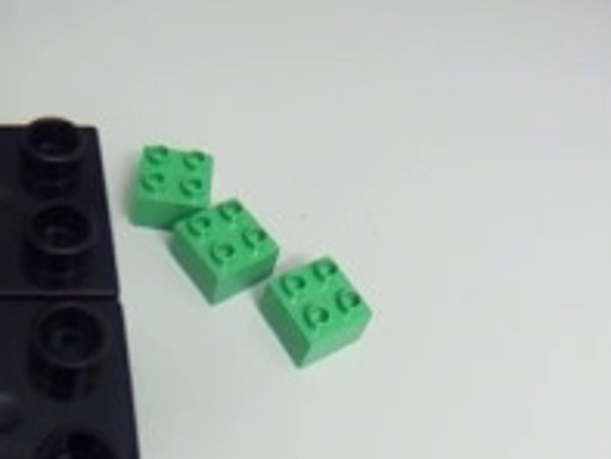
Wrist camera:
Depth-wise, the surface at (x=57, y=324) or the surface at (x=361, y=423): which comes first? the surface at (x=57, y=324)
Tell me the distance from the camera to the surface at (x=497, y=268). roughly 337 mm
Camera-to-surface at (x=547, y=317) range? roughly 326 mm
Looking at this photo, what's the depth of the surface at (x=150, y=63)? roughly 374 mm
What distance is there between the surface at (x=57, y=324) and the surface at (x=383, y=243)? roughly 257 mm
